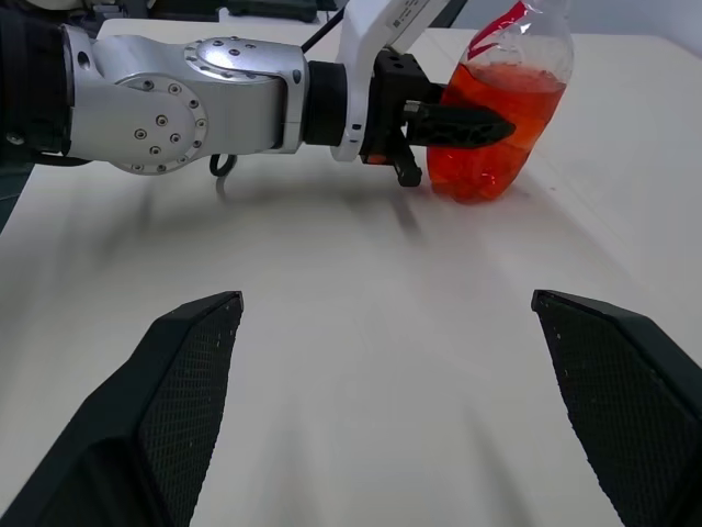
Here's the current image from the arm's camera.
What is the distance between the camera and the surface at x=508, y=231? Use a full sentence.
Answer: The estimated depth of the surface at x=508, y=231 from the camera is 313 mm.
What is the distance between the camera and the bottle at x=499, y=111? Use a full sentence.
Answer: The estimated depth of the bottle at x=499, y=111 from the camera is 279 mm.
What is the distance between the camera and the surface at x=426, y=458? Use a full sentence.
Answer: The estimated depth of the surface at x=426, y=458 from the camera is 195 mm.
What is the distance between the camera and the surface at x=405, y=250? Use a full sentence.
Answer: The estimated depth of the surface at x=405, y=250 from the camera is 287 mm.
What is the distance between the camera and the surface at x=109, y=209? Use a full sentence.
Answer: The estimated depth of the surface at x=109, y=209 from the camera is 289 mm.
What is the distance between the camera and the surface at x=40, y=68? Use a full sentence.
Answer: The estimated depth of the surface at x=40, y=68 from the camera is 196 mm.
